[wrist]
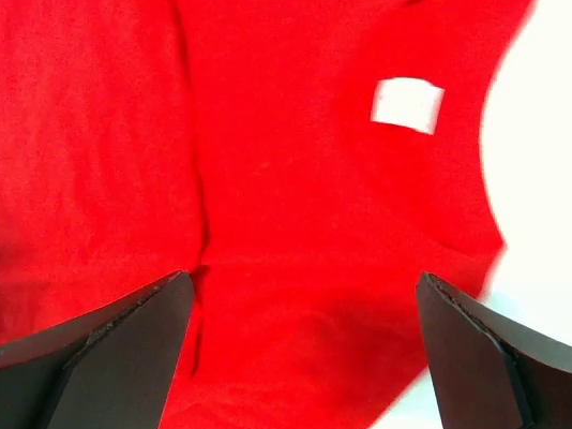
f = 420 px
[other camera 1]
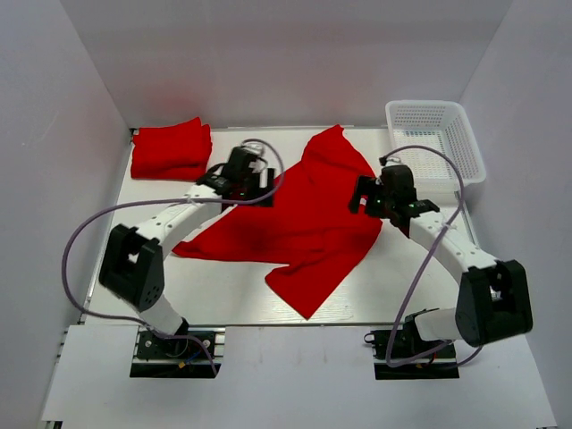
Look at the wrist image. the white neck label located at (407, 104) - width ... 3.6 centimeters
